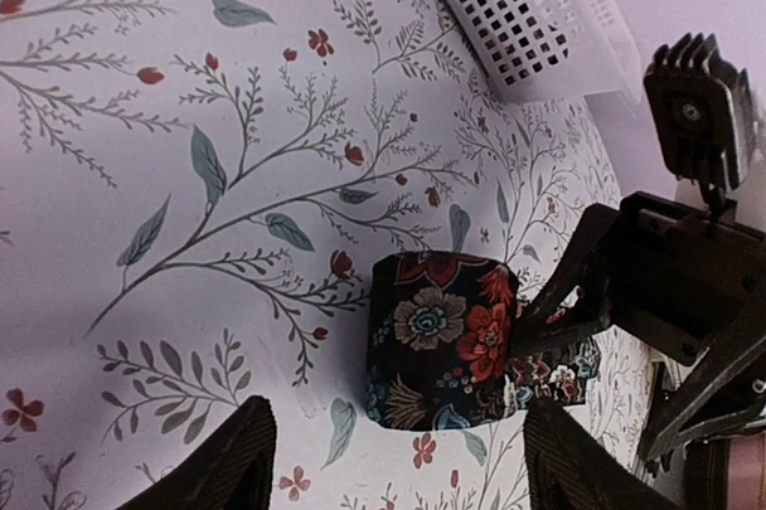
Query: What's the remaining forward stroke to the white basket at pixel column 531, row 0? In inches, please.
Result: 9.2
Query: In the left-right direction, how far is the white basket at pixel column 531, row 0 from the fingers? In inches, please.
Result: right 3.5
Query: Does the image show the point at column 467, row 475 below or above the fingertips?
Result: below
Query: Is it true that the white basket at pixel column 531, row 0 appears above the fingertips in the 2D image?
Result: yes
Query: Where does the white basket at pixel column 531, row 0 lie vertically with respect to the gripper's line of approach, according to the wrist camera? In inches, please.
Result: up 3.9
